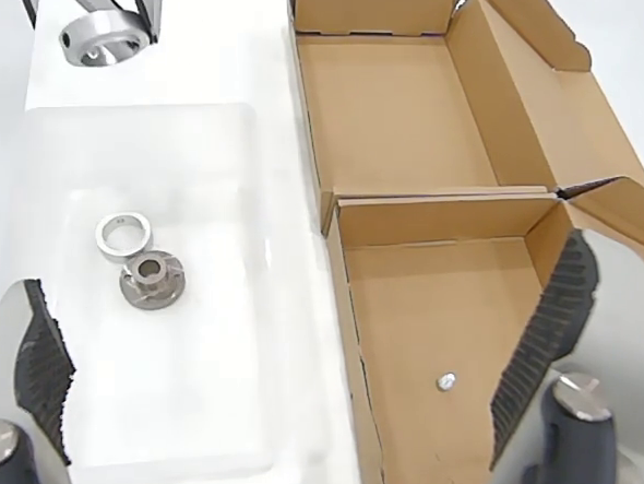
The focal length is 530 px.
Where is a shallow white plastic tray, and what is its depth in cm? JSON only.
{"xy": [183, 391], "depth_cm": 42.5}
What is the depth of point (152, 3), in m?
0.303
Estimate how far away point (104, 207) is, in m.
0.503
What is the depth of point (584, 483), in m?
0.068
